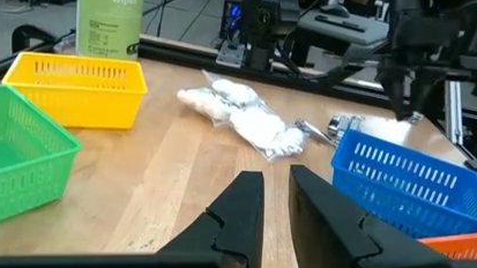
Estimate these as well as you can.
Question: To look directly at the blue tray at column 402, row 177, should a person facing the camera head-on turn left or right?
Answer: left

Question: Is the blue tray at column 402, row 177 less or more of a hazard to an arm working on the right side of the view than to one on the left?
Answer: more

